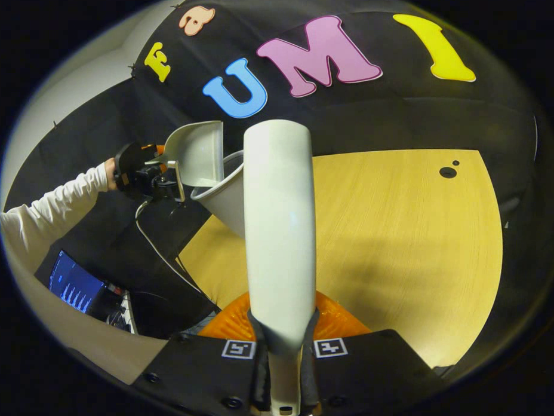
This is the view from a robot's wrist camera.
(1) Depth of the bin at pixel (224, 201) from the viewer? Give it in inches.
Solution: 15.7 inches
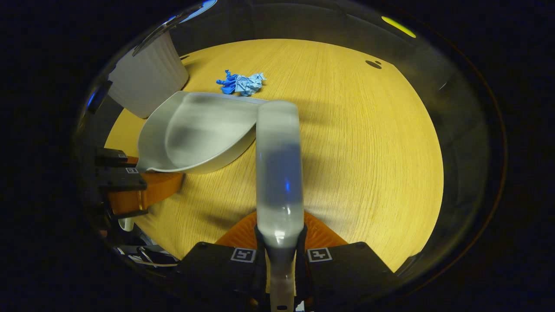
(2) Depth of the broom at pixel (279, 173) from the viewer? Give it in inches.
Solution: 3.7 inches
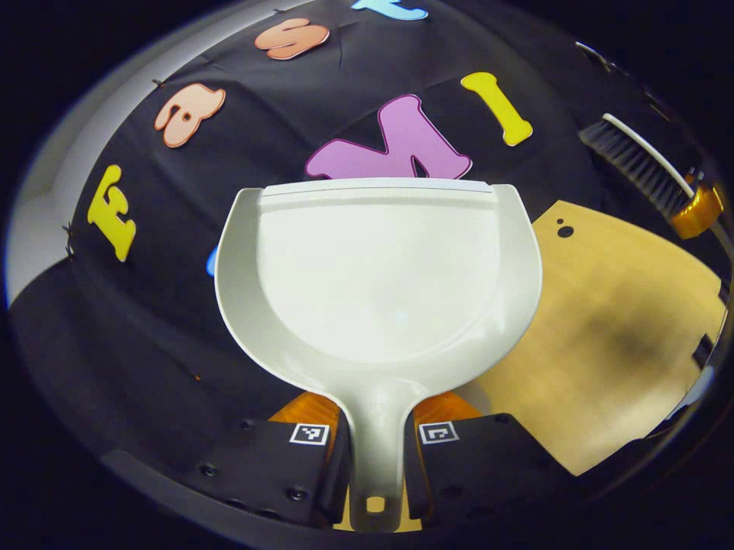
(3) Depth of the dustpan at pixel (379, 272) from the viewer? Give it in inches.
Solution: 6.6 inches
